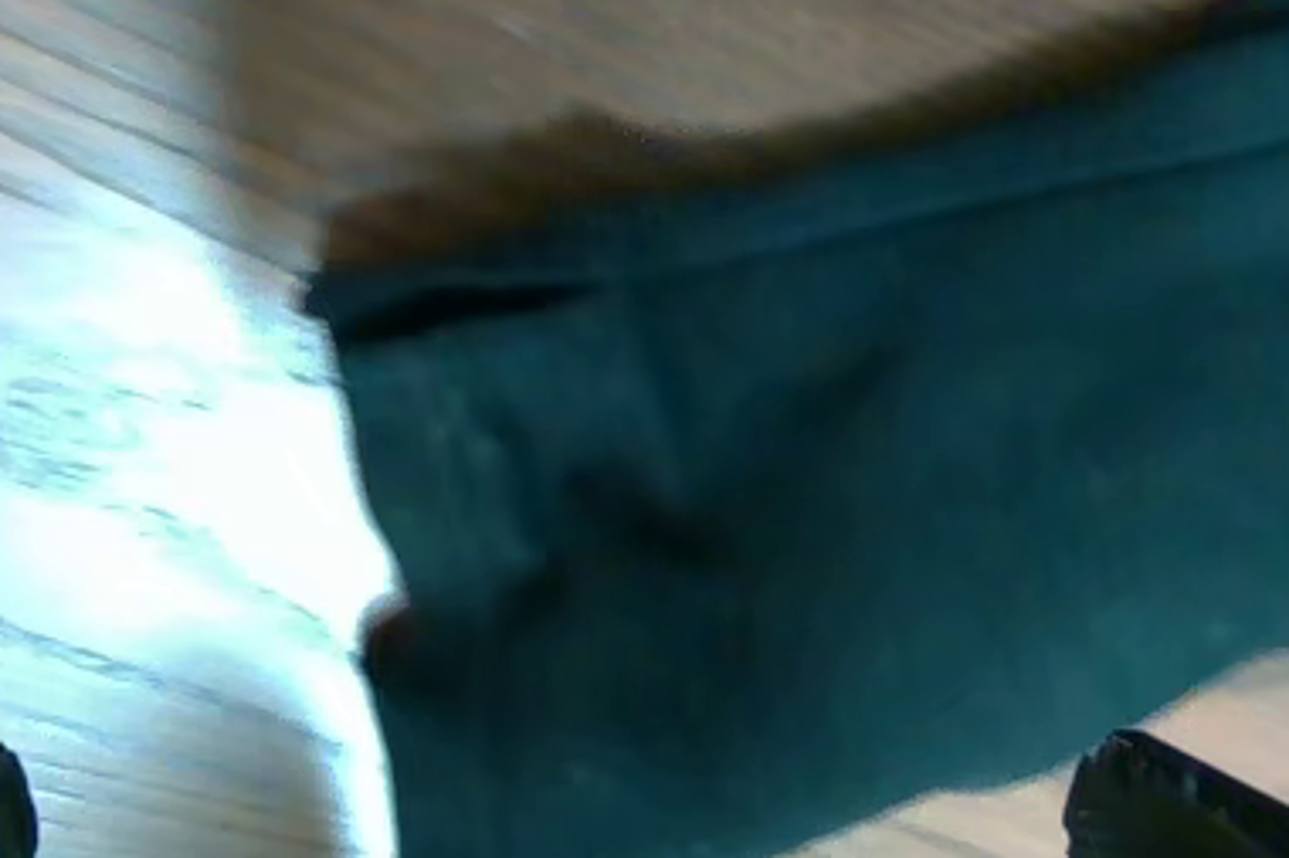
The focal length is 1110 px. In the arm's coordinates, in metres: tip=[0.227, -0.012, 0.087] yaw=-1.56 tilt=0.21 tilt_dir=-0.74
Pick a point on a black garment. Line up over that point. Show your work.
Black garment: pixel (890, 452)
Where the gripper would land: (467, 434)
Error right in the image ≈ 0.070 m
Error up in the image ≈ -0.002 m
Image right, in the arm's axes = (cos(yaw), sin(yaw)) = (cos(-1.56), sin(-1.56)) = (0.011, -1.000)
Image up, in the arm's axes = (-sin(yaw), cos(yaw)) = (1.000, 0.011)
Move = error right × image right + error up × image up = 0.070 × (0.011, -1.000) + (-0.002) × (1.000, 0.011) = (-0.001, -0.070) m
Target = tip + move = (0.227, -0.012) + (-0.001, -0.070) = (0.226, -0.082) m
Distance to move = √((-0.001)² + (-0.070)²) = 0.070 m
Lined up to begin with (within 0.02 m)? 0.070 ≥ 0.02, so no
